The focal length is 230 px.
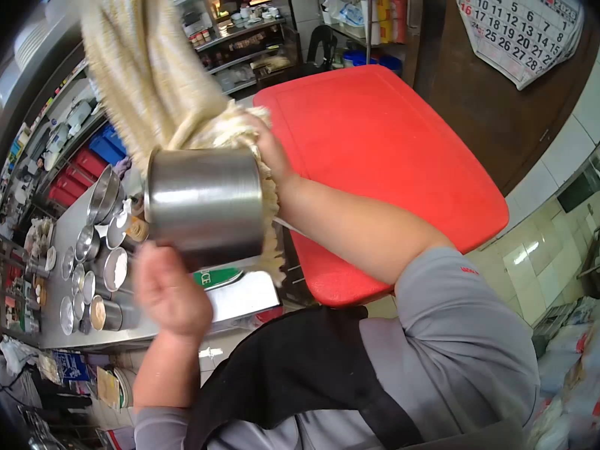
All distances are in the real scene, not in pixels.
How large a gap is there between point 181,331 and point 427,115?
0.66m

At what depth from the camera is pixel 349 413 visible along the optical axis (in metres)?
0.14

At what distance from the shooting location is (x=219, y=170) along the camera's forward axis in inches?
7.07

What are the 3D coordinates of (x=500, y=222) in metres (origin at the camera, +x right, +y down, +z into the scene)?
(0.412, -0.008, 0.340)

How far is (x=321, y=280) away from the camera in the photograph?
1.214 feet

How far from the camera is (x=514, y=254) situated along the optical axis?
1.16 m

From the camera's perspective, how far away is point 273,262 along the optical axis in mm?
306

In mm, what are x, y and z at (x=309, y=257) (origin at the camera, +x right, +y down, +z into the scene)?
(17, 54, 389)

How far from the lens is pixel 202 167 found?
6.97 inches

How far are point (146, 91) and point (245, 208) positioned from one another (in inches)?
8.95

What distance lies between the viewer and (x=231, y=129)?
20.6 centimetres

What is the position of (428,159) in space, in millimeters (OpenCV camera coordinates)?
(271, -141, 420)

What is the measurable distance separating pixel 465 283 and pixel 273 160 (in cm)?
23.8

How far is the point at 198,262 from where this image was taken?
18.5 cm

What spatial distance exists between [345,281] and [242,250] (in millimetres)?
213

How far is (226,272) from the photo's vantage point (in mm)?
574
